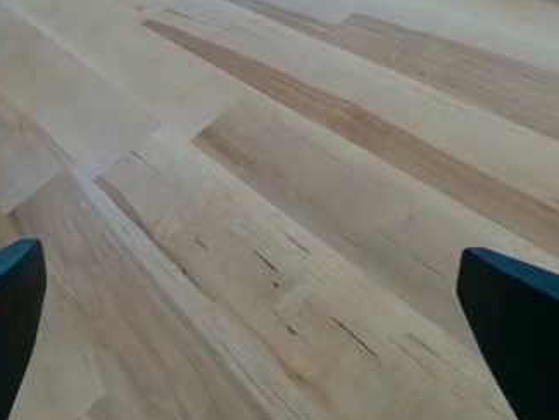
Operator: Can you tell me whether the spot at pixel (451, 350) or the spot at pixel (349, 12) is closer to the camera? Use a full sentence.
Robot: Of the spot at pixel (349, 12) and the spot at pixel (451, 350), the one nearer the lens is the spot at pixel (451, 350).
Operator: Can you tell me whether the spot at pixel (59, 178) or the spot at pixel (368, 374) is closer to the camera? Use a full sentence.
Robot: Of the spot at pixel (368, 374) and the spot at pixel (59, 178), the one nearer the lens is the spot at pixel (368, 374).
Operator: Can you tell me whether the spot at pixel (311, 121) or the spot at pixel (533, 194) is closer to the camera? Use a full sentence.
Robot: Of the spot at pixel (533, 194) and the spot at pixel (311, 121), the one nearer the lens is the spot at pixel (533, 194).
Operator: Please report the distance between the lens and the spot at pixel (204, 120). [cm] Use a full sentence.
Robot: The camera sees the spot at pixel (204, 120) at a depth of 27.8 cm.
